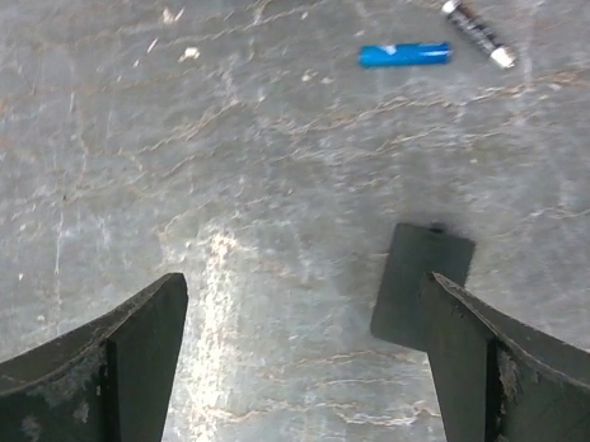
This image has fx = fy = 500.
The distance from the camera to the spot at pixel (466, 295) is 12.2 cm.
A straight line from the spot at pixel (214, 10) to the blue battery at (404, 53) would be 10.4 cm long.
The blue battery at (404, 53) sits 23.6 cm from the camera.
Taking depth into account, the spot at pixel (466, 295) and the spot at pixel (532, 320) are 12.9 cm apart.
